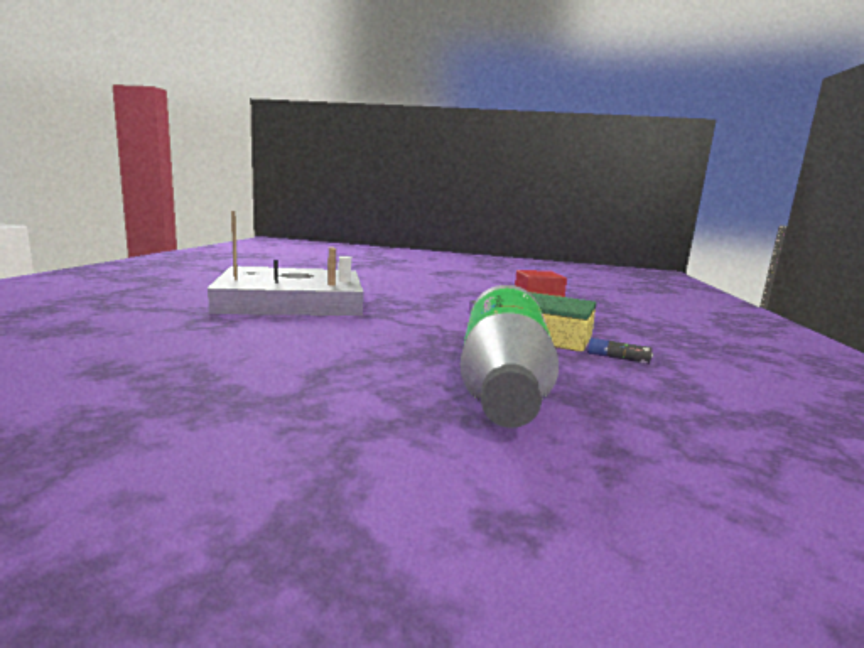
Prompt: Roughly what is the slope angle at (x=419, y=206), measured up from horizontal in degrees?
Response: 90

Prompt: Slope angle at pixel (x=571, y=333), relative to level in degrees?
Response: 90

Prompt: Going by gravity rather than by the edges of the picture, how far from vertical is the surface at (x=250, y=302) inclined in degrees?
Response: 0

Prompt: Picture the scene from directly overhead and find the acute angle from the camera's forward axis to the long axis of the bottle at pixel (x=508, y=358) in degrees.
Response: 6

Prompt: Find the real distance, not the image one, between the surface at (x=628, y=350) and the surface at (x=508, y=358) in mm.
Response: 192

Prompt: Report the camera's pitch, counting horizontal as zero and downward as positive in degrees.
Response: 15

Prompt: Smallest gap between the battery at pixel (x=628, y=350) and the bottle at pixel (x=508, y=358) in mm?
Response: 50

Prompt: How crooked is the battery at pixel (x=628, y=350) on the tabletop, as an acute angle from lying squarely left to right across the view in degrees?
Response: 22

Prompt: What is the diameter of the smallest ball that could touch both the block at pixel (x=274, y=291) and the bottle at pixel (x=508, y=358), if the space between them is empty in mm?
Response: 138

